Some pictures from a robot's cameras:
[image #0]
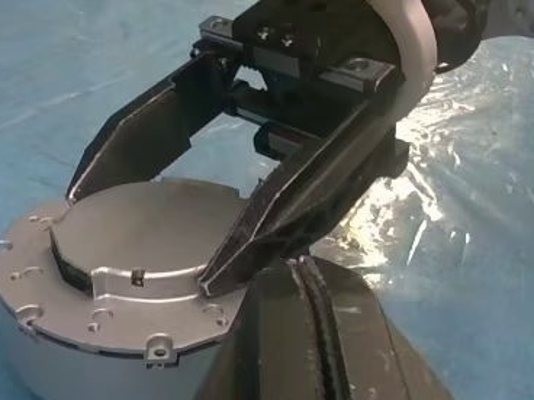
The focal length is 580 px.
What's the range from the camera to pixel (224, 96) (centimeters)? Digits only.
20.8
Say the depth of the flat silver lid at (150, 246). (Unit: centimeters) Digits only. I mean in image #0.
15.1
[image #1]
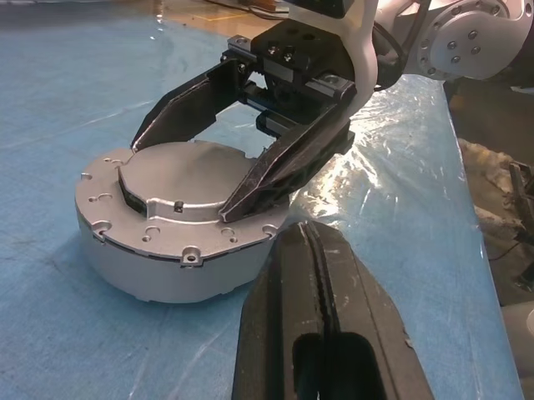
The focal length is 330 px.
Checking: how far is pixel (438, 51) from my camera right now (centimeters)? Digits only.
20.5
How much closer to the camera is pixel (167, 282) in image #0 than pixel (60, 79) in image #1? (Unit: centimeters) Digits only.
16.7
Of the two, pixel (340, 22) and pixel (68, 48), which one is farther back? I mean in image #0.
pixel (68, 48)
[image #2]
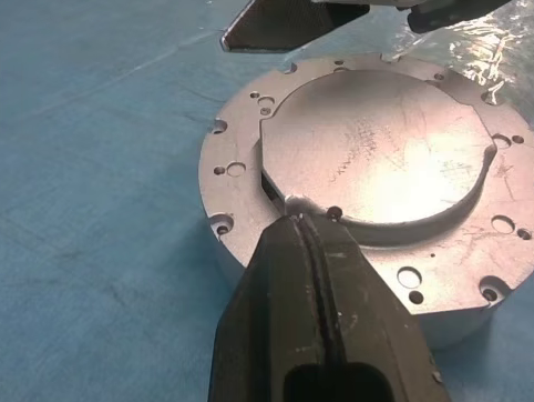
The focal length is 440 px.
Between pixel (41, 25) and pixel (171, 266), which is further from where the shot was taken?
pixel (41, 25)
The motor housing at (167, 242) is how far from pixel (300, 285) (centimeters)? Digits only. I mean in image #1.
6.3
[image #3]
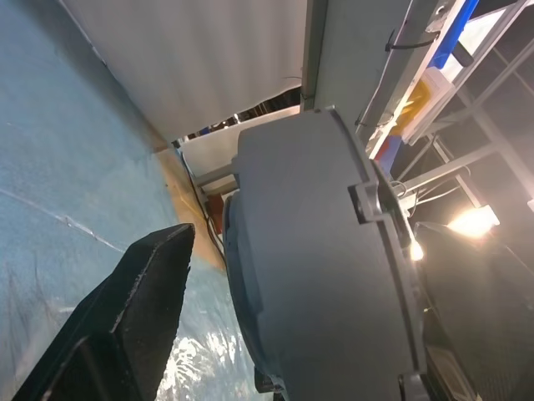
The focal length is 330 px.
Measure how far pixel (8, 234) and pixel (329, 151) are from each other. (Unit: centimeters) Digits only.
18.3
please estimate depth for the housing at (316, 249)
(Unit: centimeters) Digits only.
7.4
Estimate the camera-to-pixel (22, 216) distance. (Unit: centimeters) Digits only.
19.3
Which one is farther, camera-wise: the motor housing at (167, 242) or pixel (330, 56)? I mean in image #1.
pixel (330, 56)
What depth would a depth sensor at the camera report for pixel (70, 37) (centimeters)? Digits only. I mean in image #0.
41.2
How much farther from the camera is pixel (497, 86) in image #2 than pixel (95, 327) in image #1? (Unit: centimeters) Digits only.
10.5
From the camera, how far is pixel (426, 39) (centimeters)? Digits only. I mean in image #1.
20.1
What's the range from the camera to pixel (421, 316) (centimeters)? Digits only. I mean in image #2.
9.8
